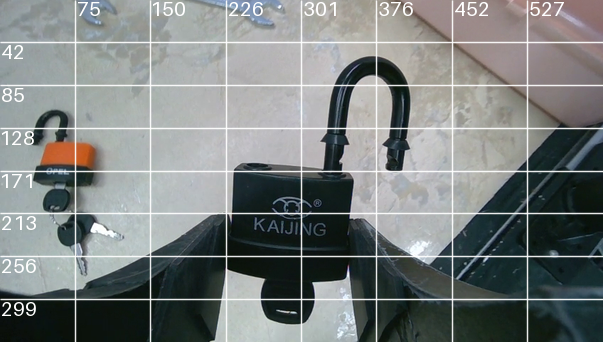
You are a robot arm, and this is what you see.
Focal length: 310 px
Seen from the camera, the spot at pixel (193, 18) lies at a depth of 385 mm.
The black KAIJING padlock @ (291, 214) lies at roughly 130 mm from the camera.
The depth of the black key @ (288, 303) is 140 mm.
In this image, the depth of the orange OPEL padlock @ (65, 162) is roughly 298 mm.
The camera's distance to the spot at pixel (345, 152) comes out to 364 mm.
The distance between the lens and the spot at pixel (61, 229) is 294 mm.
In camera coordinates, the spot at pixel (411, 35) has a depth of 421 mm.
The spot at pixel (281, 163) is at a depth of 350 mm.
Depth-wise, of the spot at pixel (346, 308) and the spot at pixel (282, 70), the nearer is the spot at pixel (346, 308).
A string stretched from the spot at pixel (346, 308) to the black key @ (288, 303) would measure 202 mm.
